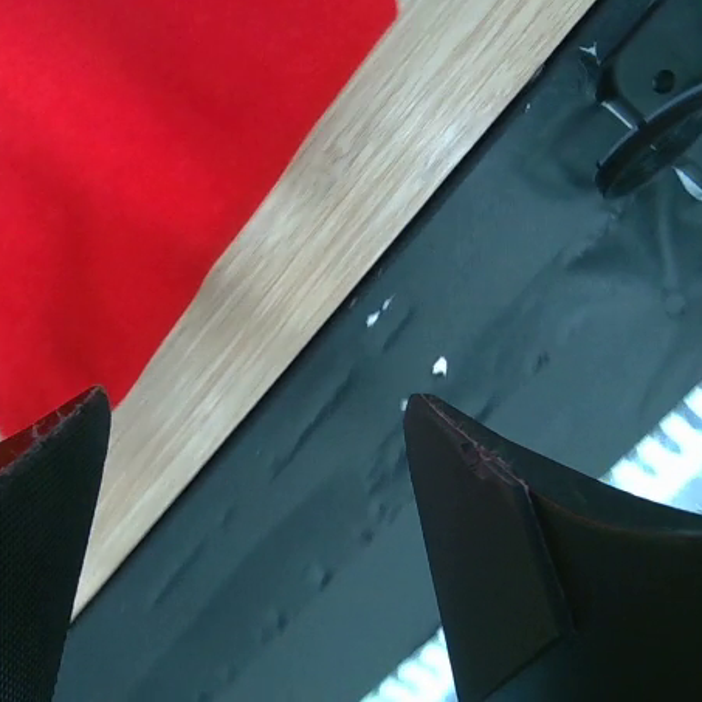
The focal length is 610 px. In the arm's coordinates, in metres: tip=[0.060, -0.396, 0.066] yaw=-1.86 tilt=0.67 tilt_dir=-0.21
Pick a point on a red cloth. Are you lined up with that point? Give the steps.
Red cloth: at (59, 132)
Where the gripper would land if lowered vertically: (273, 352)
Offset right in the image: about -0.066 m
Offset up in the image: about 0.071 m
Image right, in the arm's axes = (cos(yaw), sin(yaw)) = (cos(-1.86), sin(-1.86)) = (-0.285, -0.958)
Image up, in the arm's axes = (-sin(yaw), cos(yaw)) = (0.958, -0.285)
Move = offset right * image right + offset up * image up = -0.066 * (-0.285, -0.958) + 0.071 * (0.958, -0.285) = (0.087, 0.043) m
New position = tip + move = (0.060, -0.396) + (0.087, 0.043) = (0.147, -0.353) m
Distance to move = sqrt(0.087^2 + 0.043^2) = 0.097 m
Lined up (within 0.02 m)? 0.097 >= 0.02, so no
